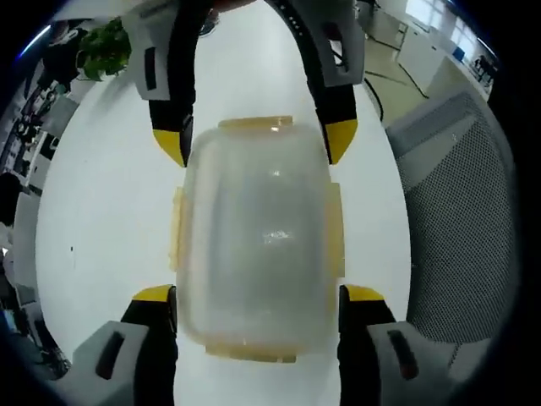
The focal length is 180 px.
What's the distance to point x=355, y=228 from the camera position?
approximately 17.4 centimetres

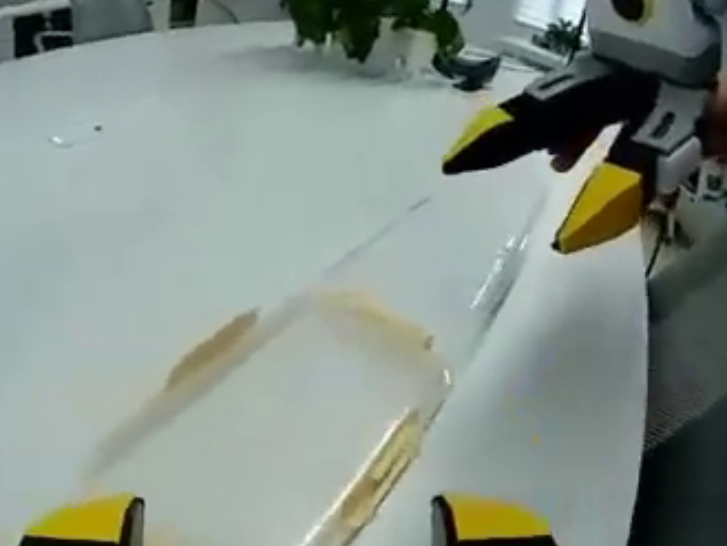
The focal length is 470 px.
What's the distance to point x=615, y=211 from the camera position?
approximately 18.4 centimetres

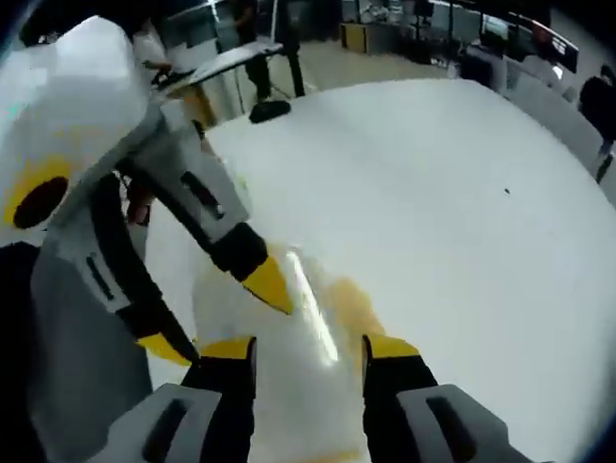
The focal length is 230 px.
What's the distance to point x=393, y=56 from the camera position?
approximately 329.2 centimetres

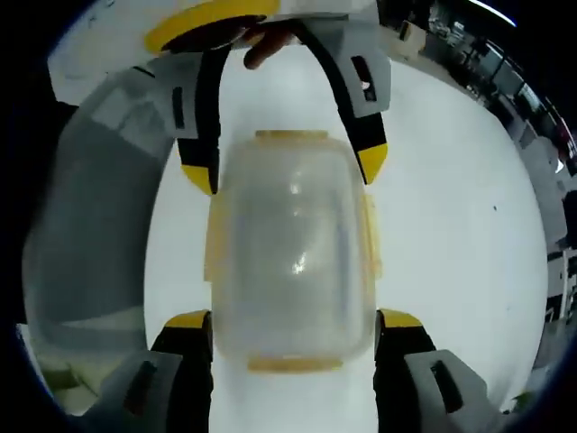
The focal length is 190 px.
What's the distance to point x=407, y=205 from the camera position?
approximately 20.9 centimetres

